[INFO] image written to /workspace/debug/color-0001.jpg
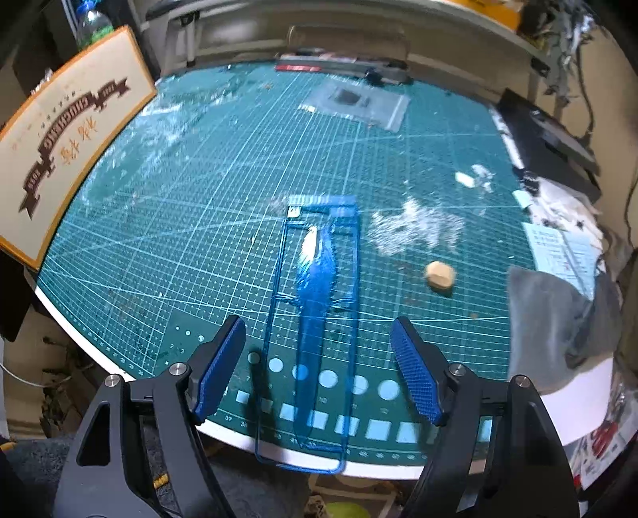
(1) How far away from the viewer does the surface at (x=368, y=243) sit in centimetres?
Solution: The camera is 16cm from the surface at (x=368, y=243).
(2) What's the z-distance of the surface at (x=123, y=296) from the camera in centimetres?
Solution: It's about 14cm away.
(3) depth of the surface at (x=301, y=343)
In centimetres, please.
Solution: Estimated at 13cm.
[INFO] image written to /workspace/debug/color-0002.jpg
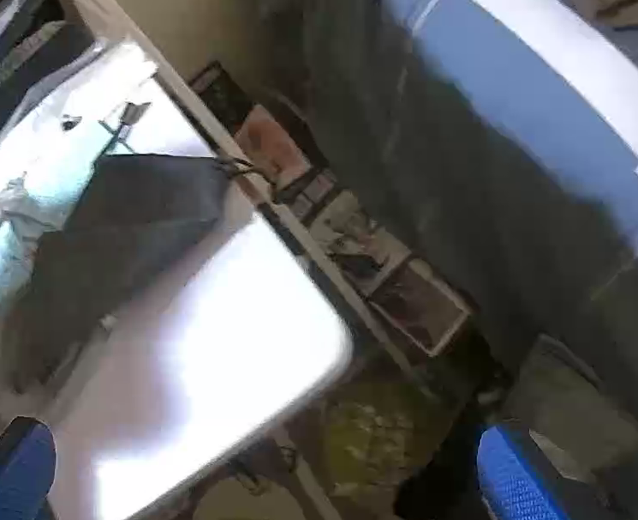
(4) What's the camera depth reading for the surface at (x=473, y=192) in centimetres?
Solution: Its depth is about 52cm.
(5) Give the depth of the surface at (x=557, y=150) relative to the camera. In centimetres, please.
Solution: It's 42cm away.
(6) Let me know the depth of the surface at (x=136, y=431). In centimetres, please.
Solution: Approximately 24cm.
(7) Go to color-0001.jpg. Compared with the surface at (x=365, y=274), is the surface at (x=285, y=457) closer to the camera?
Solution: yes
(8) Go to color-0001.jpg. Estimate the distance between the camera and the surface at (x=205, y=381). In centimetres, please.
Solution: Approximately 7cm.
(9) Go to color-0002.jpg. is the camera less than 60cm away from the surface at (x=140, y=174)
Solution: yes
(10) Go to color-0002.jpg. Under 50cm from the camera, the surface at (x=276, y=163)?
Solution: no
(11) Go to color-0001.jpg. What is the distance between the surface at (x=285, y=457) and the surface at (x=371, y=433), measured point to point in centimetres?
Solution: approx 5cm
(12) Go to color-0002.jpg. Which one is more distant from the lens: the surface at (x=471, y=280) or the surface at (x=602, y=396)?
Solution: That would be the surface at (x=471, y=280).
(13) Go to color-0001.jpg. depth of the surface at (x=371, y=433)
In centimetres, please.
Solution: Estimated at 11cm.
